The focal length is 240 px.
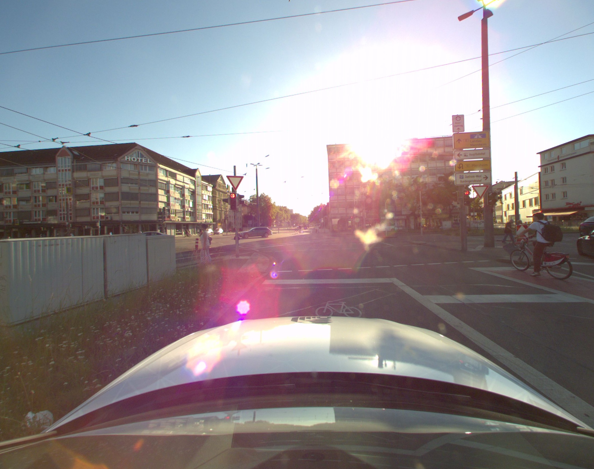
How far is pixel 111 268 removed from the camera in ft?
15.0

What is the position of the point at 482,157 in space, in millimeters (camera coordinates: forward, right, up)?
(12192, 9761, 4007)

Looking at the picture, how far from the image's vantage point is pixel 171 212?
6042 cm

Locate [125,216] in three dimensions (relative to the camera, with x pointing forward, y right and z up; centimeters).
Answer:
(5174, -3482, 372)

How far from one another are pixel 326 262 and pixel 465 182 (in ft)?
29.3

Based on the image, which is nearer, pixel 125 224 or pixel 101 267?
pixel 101 267

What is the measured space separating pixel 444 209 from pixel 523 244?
148 ft

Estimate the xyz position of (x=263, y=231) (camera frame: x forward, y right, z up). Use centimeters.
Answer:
(3580, -464, 53)

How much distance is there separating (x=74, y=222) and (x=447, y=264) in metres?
67.8

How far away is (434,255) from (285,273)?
24.9 ft

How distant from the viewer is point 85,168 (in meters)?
51.7

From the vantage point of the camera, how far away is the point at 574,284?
5526 millimetres

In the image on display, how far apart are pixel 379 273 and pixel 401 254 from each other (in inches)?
202

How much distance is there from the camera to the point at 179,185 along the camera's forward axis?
64.2m

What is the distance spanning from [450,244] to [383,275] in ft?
37.3

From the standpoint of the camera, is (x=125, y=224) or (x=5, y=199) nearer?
(x=125, y=224)

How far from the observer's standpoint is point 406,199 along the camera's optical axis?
56435 millimetres

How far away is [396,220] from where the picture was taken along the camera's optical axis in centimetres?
5271

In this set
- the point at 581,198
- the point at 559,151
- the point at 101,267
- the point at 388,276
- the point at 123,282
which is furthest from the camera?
the point at 559,151

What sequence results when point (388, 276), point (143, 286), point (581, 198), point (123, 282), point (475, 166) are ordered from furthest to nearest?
1. point (581, 198)
2. point (475, 166)
3. point (388, 276)
4. point (143, 286)
5. point (123, 282)

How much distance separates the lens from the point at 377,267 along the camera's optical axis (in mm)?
8352

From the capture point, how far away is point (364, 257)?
10.9m

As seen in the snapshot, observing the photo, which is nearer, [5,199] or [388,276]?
[388,276]
